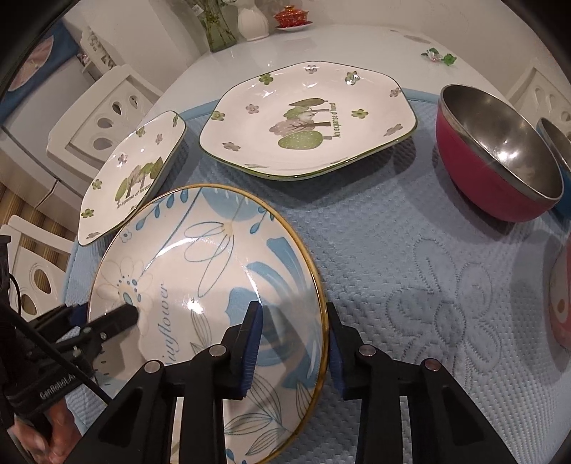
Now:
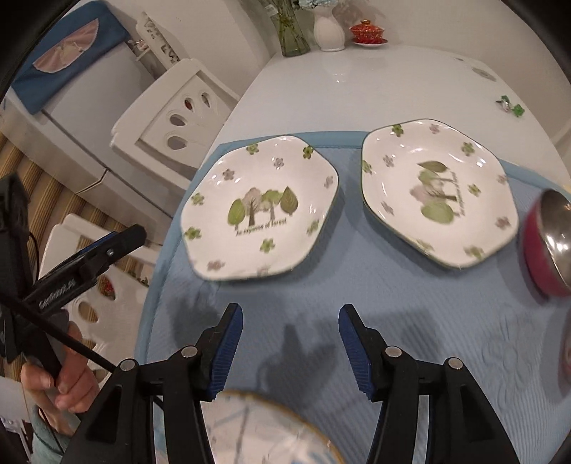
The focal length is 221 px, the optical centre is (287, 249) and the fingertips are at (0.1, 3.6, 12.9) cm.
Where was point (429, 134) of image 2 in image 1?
[305, 76]
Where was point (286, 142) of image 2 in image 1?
[163, 118]
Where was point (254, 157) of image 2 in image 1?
[142, 138]
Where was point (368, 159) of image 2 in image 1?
[223, 109]
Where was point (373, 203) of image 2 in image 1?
[209, 144]
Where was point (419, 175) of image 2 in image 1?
[286, 112]
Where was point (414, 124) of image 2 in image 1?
[287, 69]
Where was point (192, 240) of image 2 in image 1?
[85, 219]
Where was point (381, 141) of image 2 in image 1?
[245, 92]
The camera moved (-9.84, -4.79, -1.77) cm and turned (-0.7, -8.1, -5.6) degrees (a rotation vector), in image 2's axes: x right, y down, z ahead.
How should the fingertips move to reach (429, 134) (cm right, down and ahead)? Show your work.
Same point in image 1: (305, 76)
Lens distortion: too large to triangulate
Depth by eye ≈ 18.8 cm
Right of the camera ≈ 16.2 cm
Down from the camera ≈ -13.2 cm
From the fingertips = (right, down, depth) - fingertips = (16.2, -13.2, 18.8) - (0.1, 3.6, 12.9) = (16.1, -16.8, 5.9) cm
If I closed now, would that point be between the fingertips? no
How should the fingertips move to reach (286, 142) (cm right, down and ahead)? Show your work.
Same point in image 1: (163, 118)
Lens distortion: too large to triangulate
Depth by eye ≈ 23.4 cm
Right of the camera ≈ -0.1 cm
Down from the camera ≈ -12.3 cm
From the fingertips = (right, down, depth) - fingertips = (-0.1, -12.3, 23.4) - (0.1, 3.6, 12.9) = (-0.2, -15.9, 10.5) cm
If I closed now, would that point be between the fingertips? no
